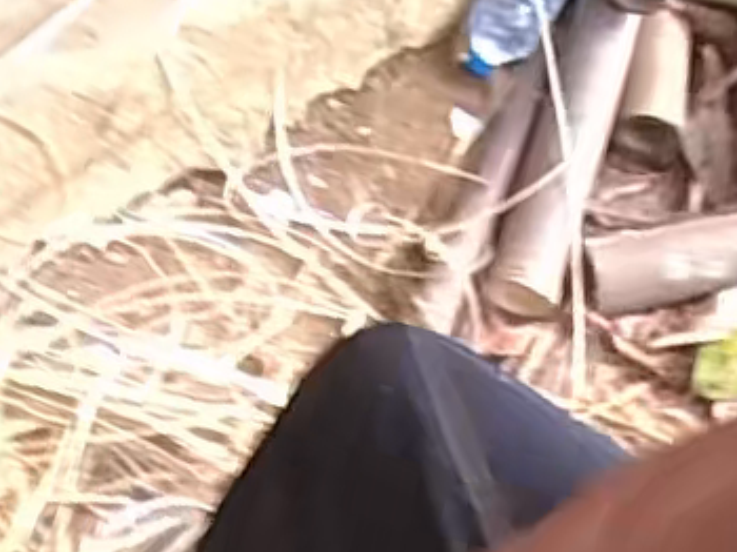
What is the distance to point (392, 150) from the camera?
51.21 inches

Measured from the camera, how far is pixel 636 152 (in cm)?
130.4

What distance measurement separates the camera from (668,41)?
1.31 m

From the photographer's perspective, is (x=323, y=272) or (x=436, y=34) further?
(x=436, y=34)

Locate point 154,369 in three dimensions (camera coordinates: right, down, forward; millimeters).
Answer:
(-196, 85, 1102)

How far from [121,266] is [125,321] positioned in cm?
5.9

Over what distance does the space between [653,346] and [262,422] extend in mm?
392

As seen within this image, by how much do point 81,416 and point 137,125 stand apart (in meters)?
0.29

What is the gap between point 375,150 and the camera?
1.30 meters

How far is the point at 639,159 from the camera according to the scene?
1306 millimetres

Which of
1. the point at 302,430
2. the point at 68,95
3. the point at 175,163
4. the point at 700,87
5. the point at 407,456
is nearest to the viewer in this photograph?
the point at 407,456

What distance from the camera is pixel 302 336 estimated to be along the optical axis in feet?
3.83

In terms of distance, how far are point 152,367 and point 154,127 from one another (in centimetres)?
23.4

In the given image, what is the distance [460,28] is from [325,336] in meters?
0.41

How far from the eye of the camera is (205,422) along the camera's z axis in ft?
3.47

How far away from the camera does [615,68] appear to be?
1292 mm

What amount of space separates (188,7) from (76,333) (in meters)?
0.32

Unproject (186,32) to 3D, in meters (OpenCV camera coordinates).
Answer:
(-0.172, -0.230, 1.115)

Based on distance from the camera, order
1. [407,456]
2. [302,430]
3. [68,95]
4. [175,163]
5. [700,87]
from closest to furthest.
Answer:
[407,456]
[302,430]
[68,95]
[175,163]
[700,87]

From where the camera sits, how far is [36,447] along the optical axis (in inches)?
39.32

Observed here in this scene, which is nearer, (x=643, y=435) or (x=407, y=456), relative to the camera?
(x=407, y=456)

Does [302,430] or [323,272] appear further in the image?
[323,272]

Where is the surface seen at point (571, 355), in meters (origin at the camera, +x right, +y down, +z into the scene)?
(0.199, 0.077, 1.166)
